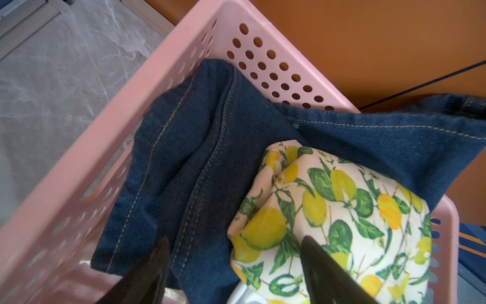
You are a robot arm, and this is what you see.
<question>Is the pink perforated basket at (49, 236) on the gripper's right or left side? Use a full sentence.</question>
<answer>Relative to the end effector, the pink perforated basket at (49, 236) falls on the left.</answer>
